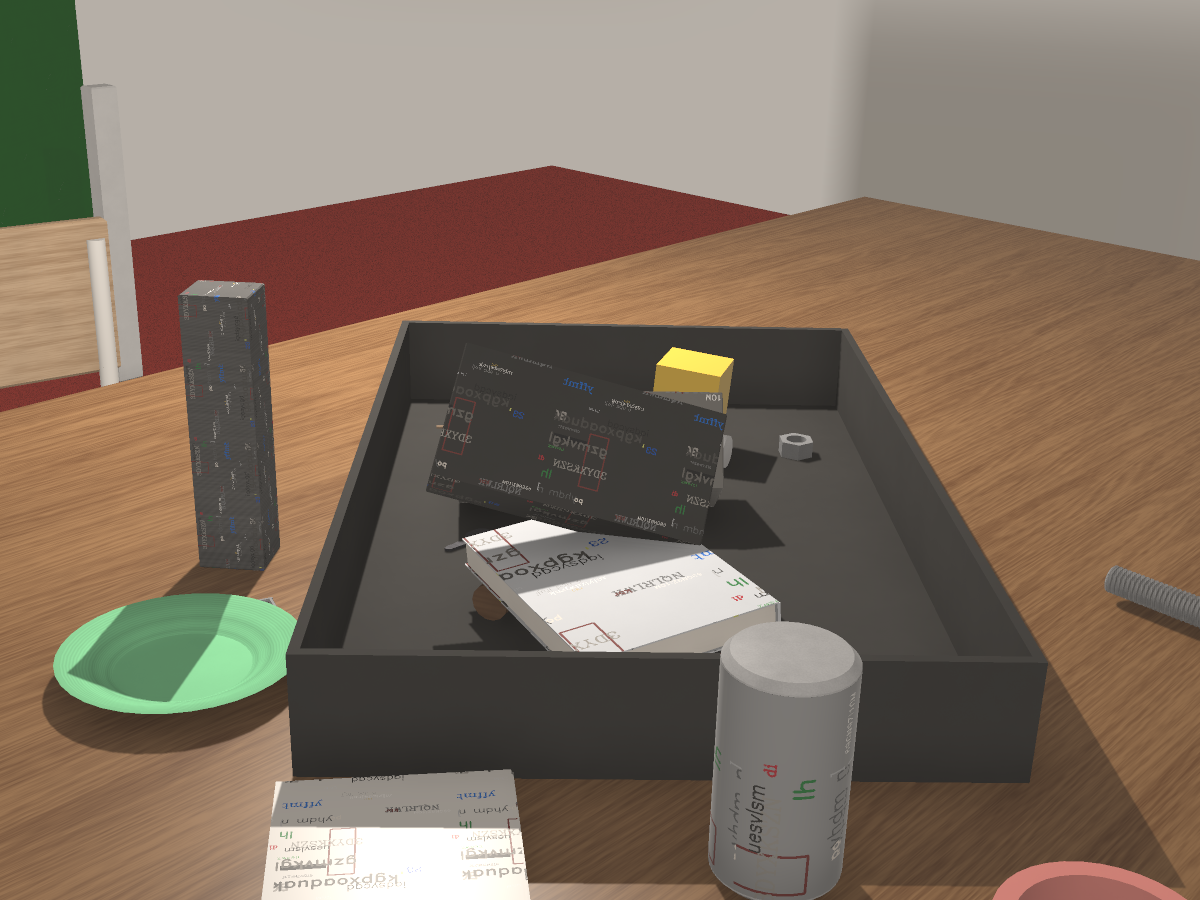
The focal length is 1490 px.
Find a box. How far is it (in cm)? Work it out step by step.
Pixel: (576, 450)
Opposite edges: (446, 417), (711, 489)
Apparent span = sqrt((711 - 446)^2 + (489 - 417)^2) = 275 px
Real span ≈ 17.5 cm
Depth = focal length * real span / apparent span = 1490 * 17.5 / 275 = 94.8 cm
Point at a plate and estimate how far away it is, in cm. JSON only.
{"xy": [176, 653], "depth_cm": 91.3}
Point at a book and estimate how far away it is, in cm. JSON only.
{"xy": [616, 590], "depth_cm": 89.7}
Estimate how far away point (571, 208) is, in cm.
628.2
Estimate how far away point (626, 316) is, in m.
1.623
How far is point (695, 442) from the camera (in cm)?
96.5
